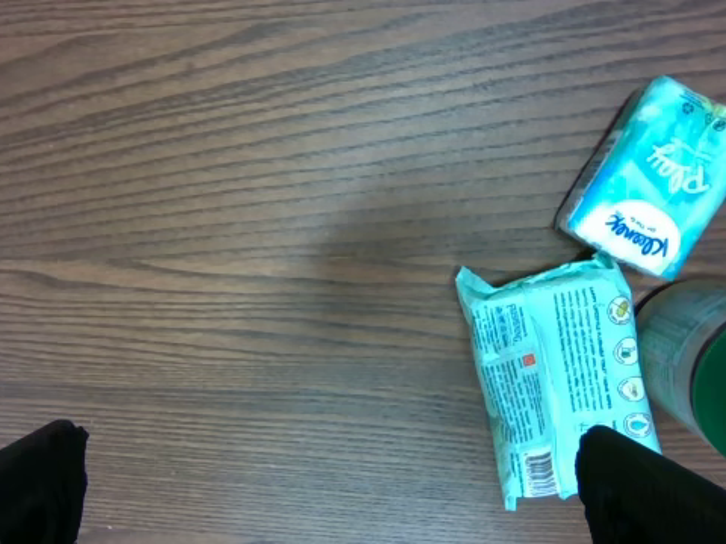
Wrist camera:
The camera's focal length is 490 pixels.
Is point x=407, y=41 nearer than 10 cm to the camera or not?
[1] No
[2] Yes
[1] No
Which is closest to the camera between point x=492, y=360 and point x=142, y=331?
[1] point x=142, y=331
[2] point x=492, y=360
[2] point x=492, y=360
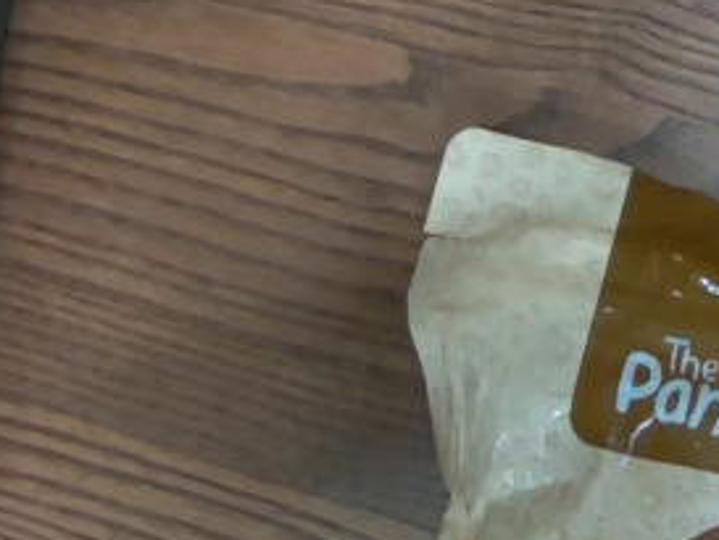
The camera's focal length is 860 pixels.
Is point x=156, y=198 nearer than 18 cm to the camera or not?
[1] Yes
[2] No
[2] No
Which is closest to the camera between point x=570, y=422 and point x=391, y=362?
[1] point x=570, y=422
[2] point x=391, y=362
[1] point x=570, y=422
